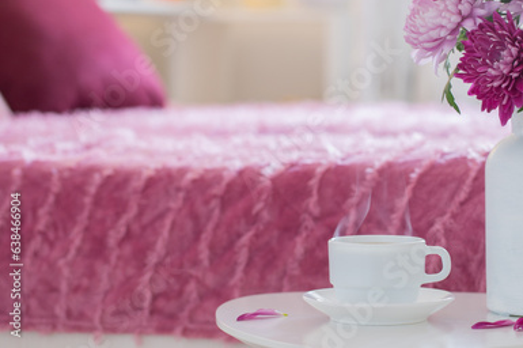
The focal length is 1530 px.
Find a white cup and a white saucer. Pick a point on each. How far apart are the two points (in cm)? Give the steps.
White cup: at (382, 268), depth: about 154.4 cm
White saucer: at (379, 310), depth: about 151.3 cm
Difference across the image: about 3.9 cm
Depth difference = 154.4 - 151.3 = 3.1 cm
Distance = sqrt(difference across the image^2 + depth difference^2) = sqrt(3.9^2 + 3.1^2) = 5.0 cm
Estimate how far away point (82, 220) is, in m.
1.918
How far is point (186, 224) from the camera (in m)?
1.881
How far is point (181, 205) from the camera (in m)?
1.886
